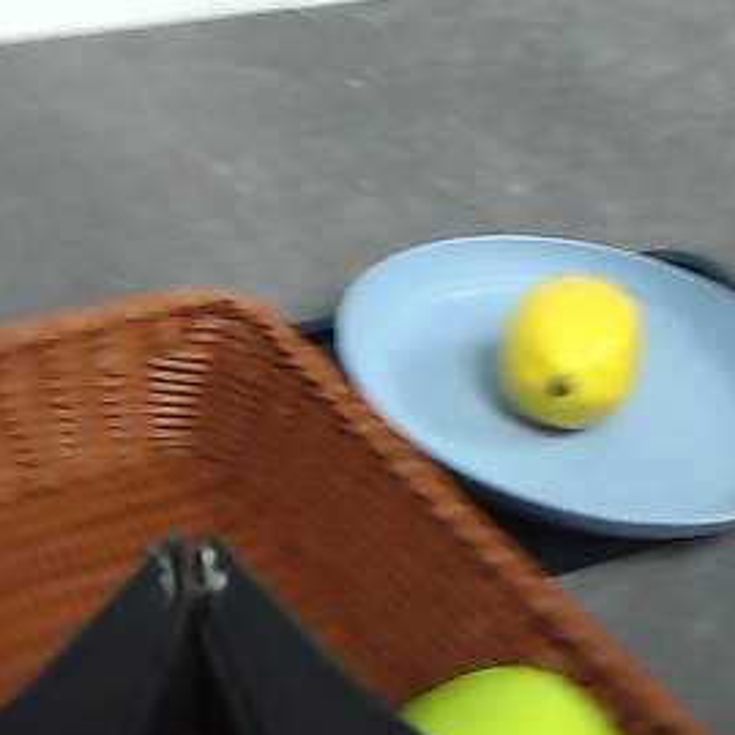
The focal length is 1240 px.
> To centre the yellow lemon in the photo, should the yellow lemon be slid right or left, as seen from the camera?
left
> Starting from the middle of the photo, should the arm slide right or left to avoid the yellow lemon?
left
